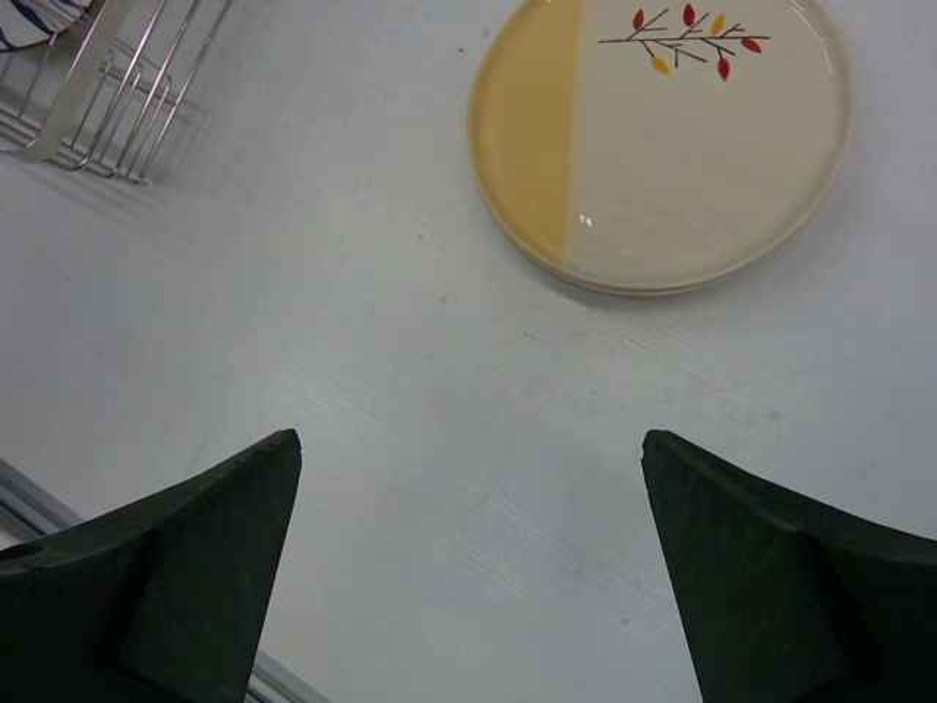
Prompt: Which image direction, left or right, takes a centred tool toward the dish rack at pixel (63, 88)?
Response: left

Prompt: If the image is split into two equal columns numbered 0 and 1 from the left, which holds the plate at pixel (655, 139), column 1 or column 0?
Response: column 1

